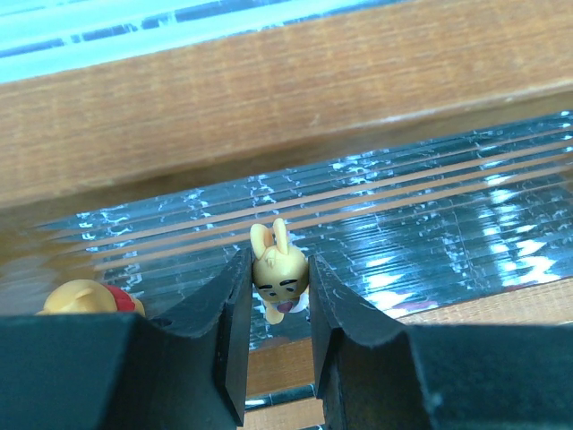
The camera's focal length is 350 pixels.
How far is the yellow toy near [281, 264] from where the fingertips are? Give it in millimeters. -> About 18 mm
